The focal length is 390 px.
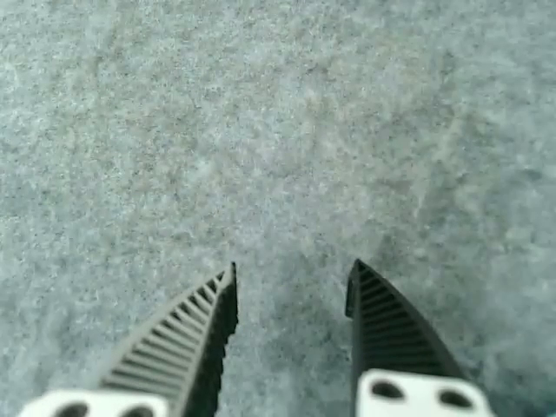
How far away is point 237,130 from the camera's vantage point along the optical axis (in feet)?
0.658

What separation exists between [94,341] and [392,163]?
16.0 centimetres

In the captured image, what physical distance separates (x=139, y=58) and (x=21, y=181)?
0.094m

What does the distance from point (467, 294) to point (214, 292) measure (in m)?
0.105

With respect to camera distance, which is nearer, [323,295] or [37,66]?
[323,295]

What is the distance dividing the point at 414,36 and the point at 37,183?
0.695 feet

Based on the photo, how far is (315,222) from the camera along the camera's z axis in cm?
18.0

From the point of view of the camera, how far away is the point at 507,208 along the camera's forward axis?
16.7 centimetres

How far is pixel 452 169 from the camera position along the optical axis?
17.7cm

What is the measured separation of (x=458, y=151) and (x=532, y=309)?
72 mm

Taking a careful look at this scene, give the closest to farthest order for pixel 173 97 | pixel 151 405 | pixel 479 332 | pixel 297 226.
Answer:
pixel 151 405
pixel 479 332
pixel 297 226
pixel 173 97

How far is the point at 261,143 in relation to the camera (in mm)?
196

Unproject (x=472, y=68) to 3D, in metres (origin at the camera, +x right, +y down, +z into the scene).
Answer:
(0.094, -0.069, 0.190)

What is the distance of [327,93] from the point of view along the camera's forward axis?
0.651 ft

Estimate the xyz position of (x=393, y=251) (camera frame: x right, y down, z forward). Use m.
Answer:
(0.050, 0.018, 0.170)

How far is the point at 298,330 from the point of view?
167 mm

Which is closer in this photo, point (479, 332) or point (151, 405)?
point (151, 405)

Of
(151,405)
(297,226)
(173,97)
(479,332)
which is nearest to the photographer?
(151,405)

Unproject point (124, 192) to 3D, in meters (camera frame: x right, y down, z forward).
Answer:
(-0.078, -0.009, 0.202)

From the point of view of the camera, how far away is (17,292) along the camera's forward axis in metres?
0.193

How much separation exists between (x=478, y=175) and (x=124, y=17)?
215 millimetres

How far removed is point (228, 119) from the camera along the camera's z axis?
0.203m
